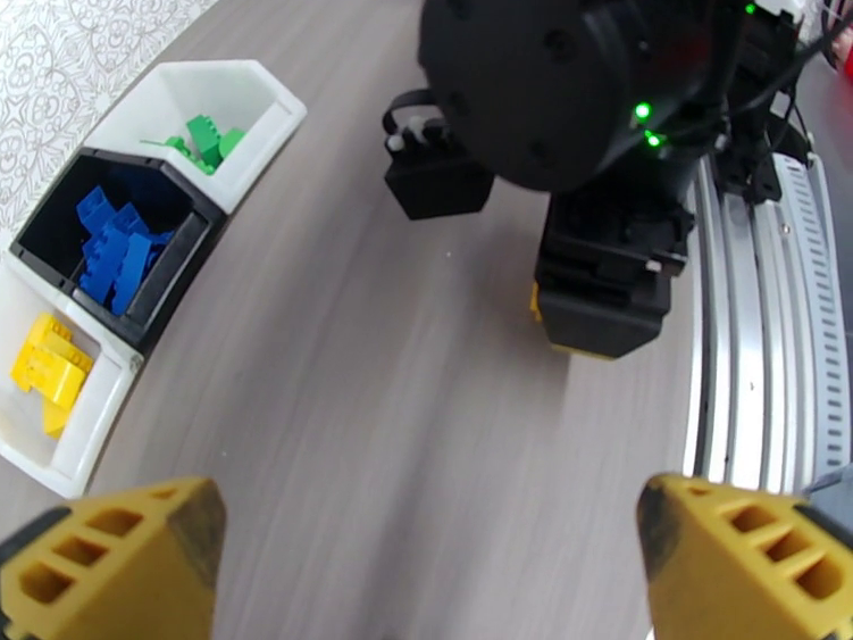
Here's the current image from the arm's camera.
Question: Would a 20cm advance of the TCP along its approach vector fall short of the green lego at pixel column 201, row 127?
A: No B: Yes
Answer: B

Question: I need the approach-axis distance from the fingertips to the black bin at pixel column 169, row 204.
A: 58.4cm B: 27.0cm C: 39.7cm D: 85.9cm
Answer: B

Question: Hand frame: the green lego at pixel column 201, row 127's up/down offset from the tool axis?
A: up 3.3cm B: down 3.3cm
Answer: A

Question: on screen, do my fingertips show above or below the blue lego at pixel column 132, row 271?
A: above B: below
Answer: B

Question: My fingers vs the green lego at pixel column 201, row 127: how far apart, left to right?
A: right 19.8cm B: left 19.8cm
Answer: B

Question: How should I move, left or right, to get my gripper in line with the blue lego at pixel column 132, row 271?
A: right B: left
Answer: B

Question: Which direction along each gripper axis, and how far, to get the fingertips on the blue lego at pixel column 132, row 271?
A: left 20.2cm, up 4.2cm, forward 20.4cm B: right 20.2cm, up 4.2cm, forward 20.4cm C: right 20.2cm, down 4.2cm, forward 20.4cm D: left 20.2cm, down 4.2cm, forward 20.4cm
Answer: D

